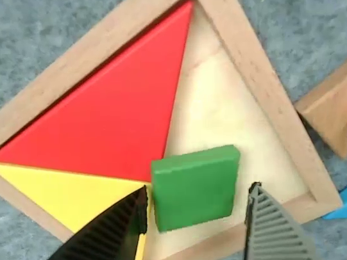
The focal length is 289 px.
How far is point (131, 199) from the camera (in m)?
0.119
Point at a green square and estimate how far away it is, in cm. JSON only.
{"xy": [195, 187], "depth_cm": 11.9}
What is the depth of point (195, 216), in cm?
13.0
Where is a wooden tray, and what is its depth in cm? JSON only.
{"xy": [258, 83], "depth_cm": 10.1}
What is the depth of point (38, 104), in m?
0.105
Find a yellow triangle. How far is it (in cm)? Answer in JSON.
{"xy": [72, 191], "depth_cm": 12.8}
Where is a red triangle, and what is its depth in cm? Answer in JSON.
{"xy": [117, 109], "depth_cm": 10.5}
